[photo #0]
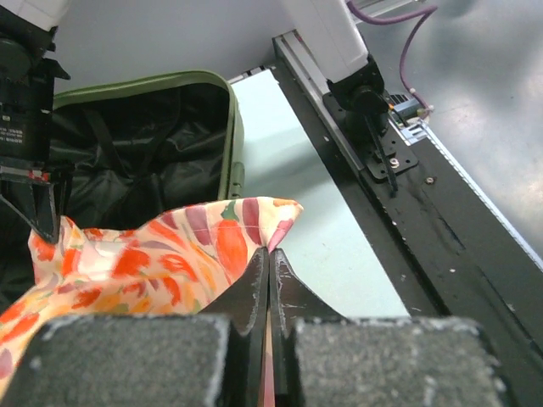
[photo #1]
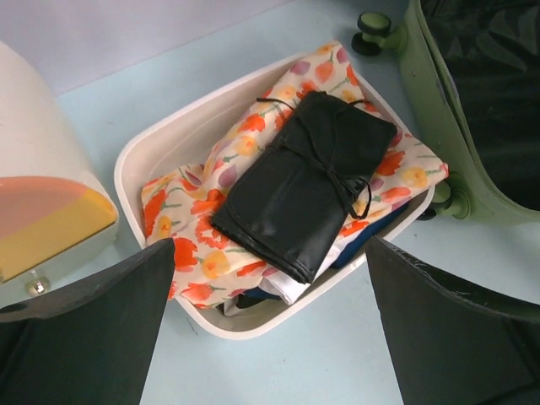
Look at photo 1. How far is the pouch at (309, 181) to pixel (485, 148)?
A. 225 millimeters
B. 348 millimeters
B
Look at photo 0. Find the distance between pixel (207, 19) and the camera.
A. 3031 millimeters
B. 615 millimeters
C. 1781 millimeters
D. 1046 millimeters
B
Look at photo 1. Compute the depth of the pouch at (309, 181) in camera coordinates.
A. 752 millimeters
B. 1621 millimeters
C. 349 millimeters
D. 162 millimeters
C
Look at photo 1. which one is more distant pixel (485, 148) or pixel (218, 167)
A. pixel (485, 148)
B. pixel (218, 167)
A
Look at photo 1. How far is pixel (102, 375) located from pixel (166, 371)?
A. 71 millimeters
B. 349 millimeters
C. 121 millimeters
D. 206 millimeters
B
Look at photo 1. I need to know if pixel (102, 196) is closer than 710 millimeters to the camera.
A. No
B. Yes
B
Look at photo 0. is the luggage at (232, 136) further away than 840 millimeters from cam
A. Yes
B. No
B
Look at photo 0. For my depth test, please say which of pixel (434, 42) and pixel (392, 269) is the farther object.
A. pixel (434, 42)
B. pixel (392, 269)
A
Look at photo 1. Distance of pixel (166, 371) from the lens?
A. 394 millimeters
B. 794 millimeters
A
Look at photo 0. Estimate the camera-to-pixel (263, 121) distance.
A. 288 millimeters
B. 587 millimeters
B
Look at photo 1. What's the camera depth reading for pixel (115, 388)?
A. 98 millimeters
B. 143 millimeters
A
